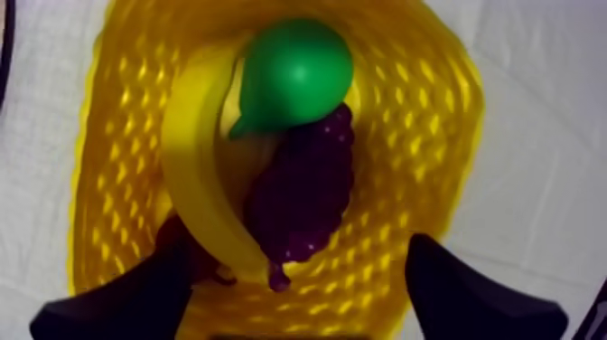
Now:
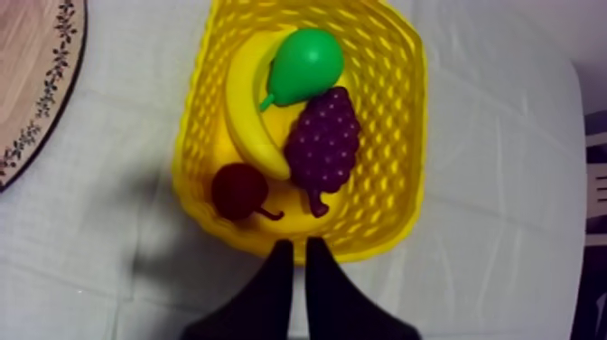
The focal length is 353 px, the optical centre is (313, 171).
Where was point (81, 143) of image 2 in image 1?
[19, 155]
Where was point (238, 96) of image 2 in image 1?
[186, 128]
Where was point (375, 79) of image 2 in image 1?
[402, 109]
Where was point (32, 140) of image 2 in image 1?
out of view
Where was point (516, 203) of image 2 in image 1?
[542, 256]
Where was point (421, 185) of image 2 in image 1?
[402, 319]
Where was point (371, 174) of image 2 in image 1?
[359, 247]
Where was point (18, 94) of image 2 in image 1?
out of view
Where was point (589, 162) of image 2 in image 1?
out of view
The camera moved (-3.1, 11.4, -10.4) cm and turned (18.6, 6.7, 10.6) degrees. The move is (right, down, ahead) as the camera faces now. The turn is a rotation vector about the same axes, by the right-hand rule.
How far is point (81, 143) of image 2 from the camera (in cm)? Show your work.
In image 1: (19, 155)
Lens distortion: too large to triangulate
Depth by eye ≈ 26.2 cm
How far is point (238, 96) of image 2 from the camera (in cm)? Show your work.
In image 1: (186, 128)
Lens distortion: too large to triangulate
Depth by eye ≈ 28.4 cm
